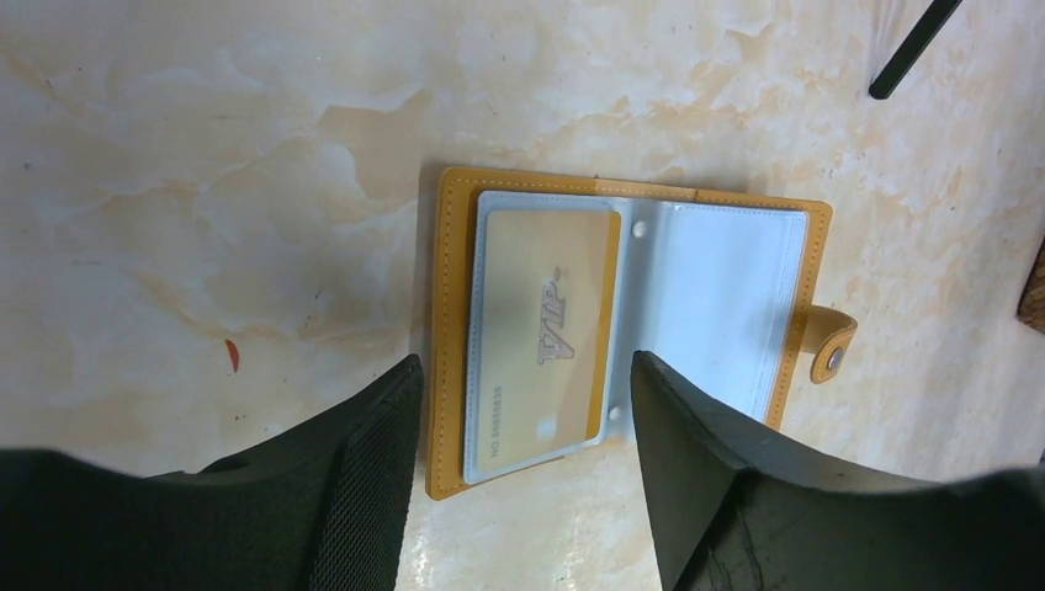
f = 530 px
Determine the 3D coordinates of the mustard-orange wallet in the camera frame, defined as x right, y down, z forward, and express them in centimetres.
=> (2.3, -0.9, 18.6)
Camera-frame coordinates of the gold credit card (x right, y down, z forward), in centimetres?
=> (0.6, -1.6, 17.3)
